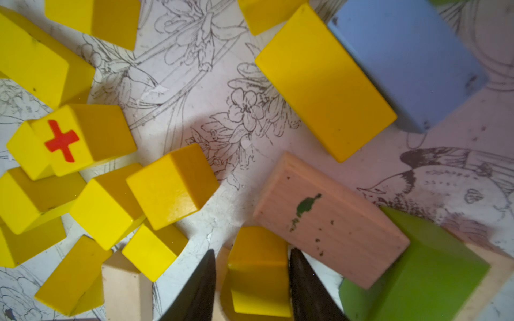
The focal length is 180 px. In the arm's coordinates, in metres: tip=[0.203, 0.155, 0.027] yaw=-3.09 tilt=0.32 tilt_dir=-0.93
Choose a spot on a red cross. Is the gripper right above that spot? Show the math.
Red cross: at (63, 139)
Where the gripper would land: (253, 260)
Gap right in the picture ≈ -0.096 m
Gap up in the picture ≈ 0.058 m
Picture right, in the arm's axes = (cos(yaw), sin(yaw)) = (cos(-3.09), sin(-3.09)) = (-0.999, -0.052)
Picture up, in the arm's axes = (-sin(yaw), cos(yaw)) = (0.052, -0.999)
Move = gap right × picture right + gap up × picture up = -0.096 × (-0.999, -0.052) + 0.058 × (0.052, -0.999) = (0.099, -0.053) m
Goal = tip + move = (0.203, 0.155) + (0.099, -0.053) = (0.302, 0.102) m
Length of the move = √(0.099² + (-0.053)²) = 0.112 m
Lined up (within 0.02 m)? 0.112 ≥ 0.02, so no
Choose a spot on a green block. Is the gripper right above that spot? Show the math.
Green block: at (423, 289)
Where the gripper would land: (253, 260)
Gap right in the picture ≈ 0.073 m
Gap up in the picture ≈ 0.004 m
Picture right, in the arm's axes = (cos(yaw), sin(yaw)) = (cos(-3.09), sin(-3.09)) = (-0.999, -0.052)
Picture up, in the arm's axes = (-sin(yaw), cos(yaw)) = (0.052, -0.999)
Move = gap right × picture right + gap up × picture up = 0.073 × (-0.999, -0.052) + 0.004 × (0.052, -0.999) = (-0.073, -0.008) m
Goal = tip + move = (0.203, 0.155) + (-0.073, -0.008) = (0.130, 0.147) m
Length of the move = √((-0.073)² + (-0.008)²) = 0.073 m
Lined up (within 0.02 m)? 0.073 ≥ 0.02, so no
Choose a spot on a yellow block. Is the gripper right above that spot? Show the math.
Yellow block: at (304, 61)
Where the gripper would land: (253, 260)
Gap right in the picture ≈ 0.021 m
Gap up in the picture ≈ 0.091 m
Picture right, in the arm's axes = (cos(yaw), sin(yaw)) = (cos(-3.09), sin(-3.09)) = (-0.999, -0.052)
Picture up, in the arm's axes = (-sin(yaw), cos(yaw)) = (0.052, -0.999)
Move = gap right × picture right + gap up × picture up = 0.021 × (-0.999, -0.052) + 0.091 × (0.052, -0.999) = (-0.016, -0.092) m
Goal = tip + move = (0.203, 0.155) + (-0.016, -0.092) = (0.187, 0.063) m
Length of the move = √((-0.016)² + (-0.092)²) = 0.093 m
Lined up (within 0.02 m)? 0.093 ≥ 0.02, so no
